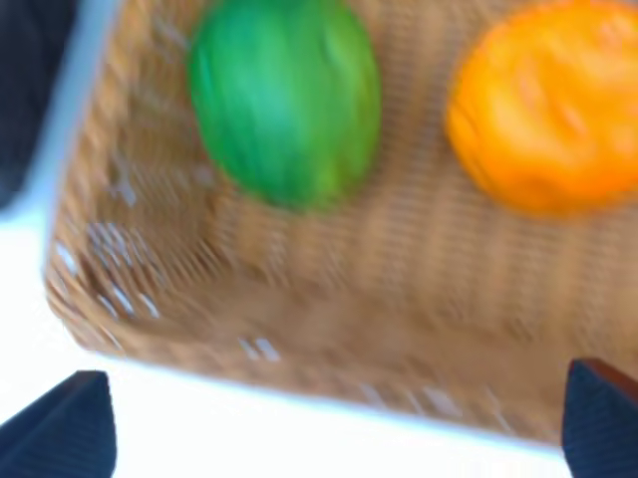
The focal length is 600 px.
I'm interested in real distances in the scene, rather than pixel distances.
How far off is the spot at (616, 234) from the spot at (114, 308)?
about 19.2 cm
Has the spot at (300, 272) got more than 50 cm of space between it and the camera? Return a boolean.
false
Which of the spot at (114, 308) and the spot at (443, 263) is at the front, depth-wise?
the spot at (114, 308)
